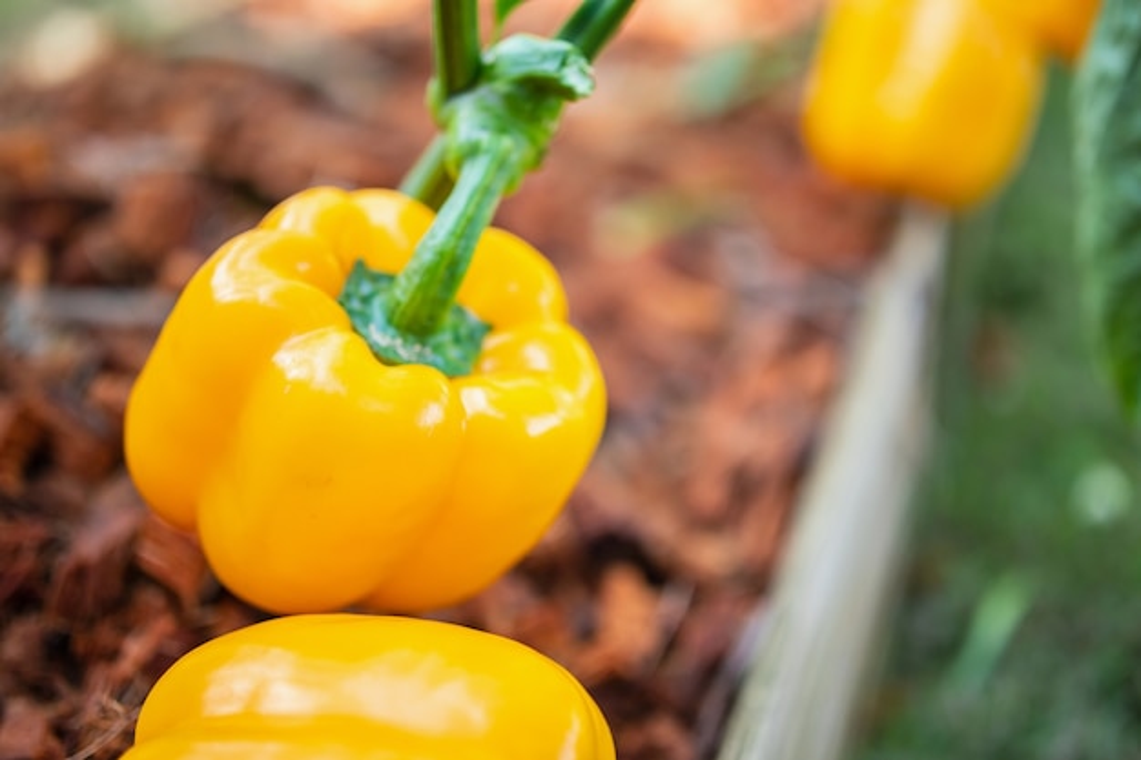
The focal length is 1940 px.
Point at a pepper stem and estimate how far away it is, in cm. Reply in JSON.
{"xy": [451, 241], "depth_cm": 32.1}
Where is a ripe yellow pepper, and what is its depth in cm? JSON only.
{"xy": [352, 421], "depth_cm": 30.0}
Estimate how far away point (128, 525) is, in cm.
36.3
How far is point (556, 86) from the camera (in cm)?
32.7
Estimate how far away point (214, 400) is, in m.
0.314
